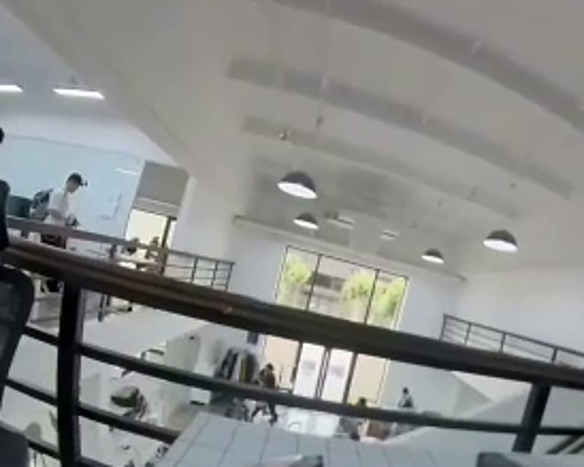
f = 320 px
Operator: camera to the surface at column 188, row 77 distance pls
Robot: 3.79 m
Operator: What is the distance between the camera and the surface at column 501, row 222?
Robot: 5.52 m
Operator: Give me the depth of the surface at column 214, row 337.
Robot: 6.51 m
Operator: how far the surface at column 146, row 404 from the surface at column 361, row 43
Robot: 5.40 m
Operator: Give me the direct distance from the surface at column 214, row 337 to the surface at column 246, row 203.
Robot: 2.76 m
